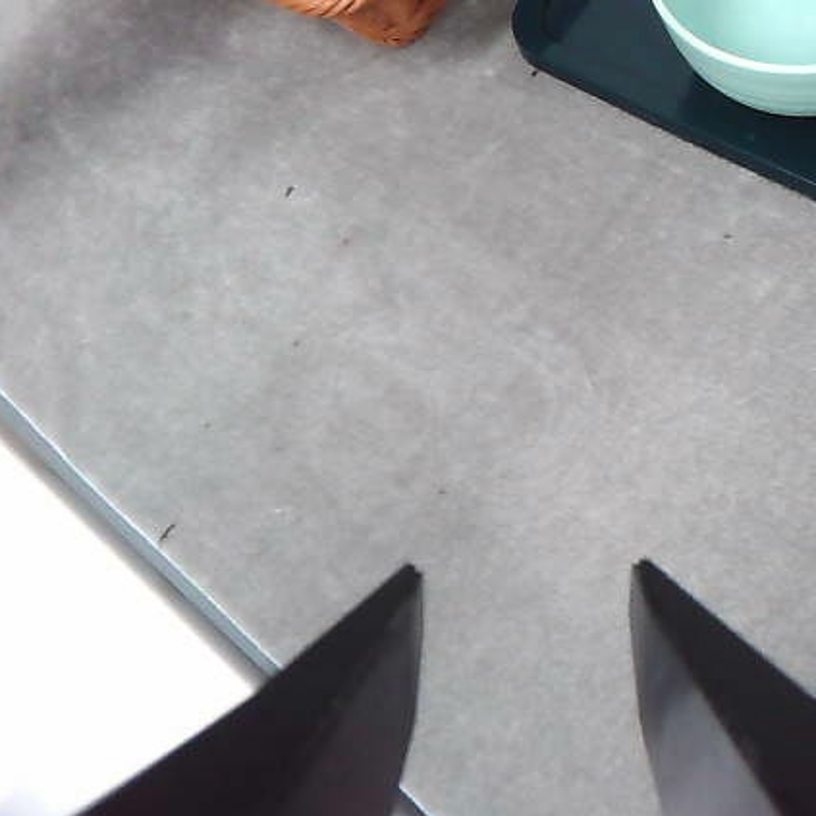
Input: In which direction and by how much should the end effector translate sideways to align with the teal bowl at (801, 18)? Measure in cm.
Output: 11.0 cm right.
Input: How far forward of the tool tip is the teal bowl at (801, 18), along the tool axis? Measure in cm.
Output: 26.9 cm.
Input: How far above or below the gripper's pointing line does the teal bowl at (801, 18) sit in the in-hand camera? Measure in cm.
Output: 8.2 cm up.
